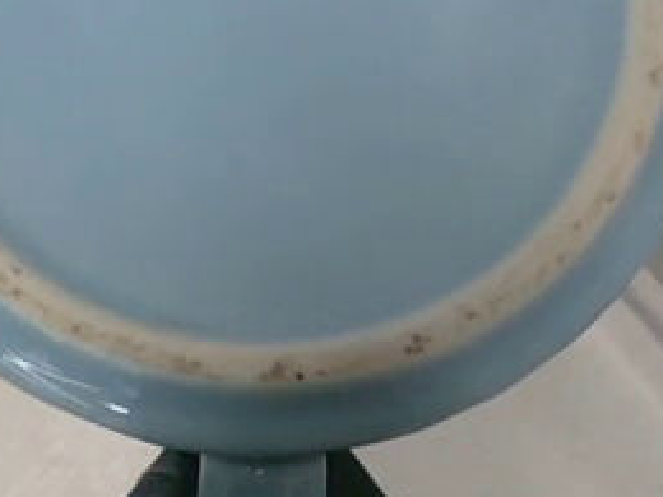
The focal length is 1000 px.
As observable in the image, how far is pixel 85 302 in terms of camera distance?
98 millimetres

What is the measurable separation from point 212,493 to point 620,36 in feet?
0.219

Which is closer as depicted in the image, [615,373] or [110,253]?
[110,253]

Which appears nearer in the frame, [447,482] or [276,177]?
[276,177]

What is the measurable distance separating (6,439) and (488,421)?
16.5cm

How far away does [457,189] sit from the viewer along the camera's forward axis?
10.3cm

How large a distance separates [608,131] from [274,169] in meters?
0.034

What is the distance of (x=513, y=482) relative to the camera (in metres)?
0.336

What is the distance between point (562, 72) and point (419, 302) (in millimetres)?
29

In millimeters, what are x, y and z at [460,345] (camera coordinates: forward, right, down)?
(98, 13, 10)

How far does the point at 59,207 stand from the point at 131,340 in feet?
0.053

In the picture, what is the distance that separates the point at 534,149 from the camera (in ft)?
0.343

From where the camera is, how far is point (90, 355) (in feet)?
0.317

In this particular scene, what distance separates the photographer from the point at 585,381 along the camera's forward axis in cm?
34.7

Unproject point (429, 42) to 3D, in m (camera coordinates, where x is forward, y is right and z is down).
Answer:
(0.108, 0.010, -0.022)

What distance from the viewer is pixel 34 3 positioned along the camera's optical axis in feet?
0.355

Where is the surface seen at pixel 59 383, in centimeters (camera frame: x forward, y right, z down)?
(9.8, -2.7, 1.4)

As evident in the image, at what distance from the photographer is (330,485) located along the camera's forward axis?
0.389 feet

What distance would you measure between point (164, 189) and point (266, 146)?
11 mm

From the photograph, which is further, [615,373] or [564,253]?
[615,373]

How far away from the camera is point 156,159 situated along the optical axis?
10.3 centimetres
